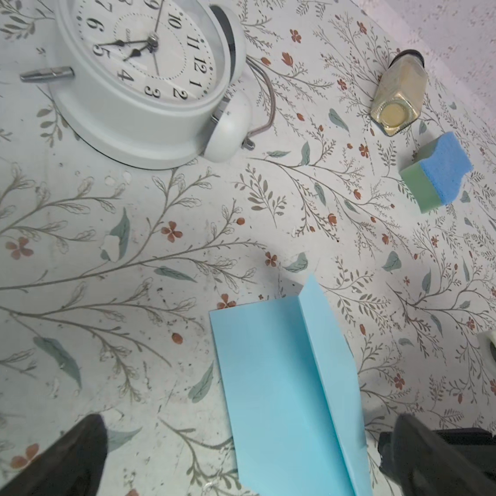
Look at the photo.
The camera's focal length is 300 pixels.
From the camera's view, to reach the small jar seen at (x=398, y=98), which way must the white clock seen at (x=146, y=61) travel horizontally?
right
Left or right in the image: which way should the blue sponge seen at (x=439, y=168) be moved to line up with the gripper?
left
hey, quick one: if someone slid the white clock seen at (x=146, y=61) over to the blue sponge seen at (x=439, y=168), would it be getting closer to the camera or farther from it?
farther
In comparison to the small jar seen at (x=398, y=98), how is the white clock seen at (x=146, y=61) placed relative to the camera: closer or farther?
closer
gripper needs to back off from the blue sponge seen at (x=439, y=168) — up or down in the frame?
down
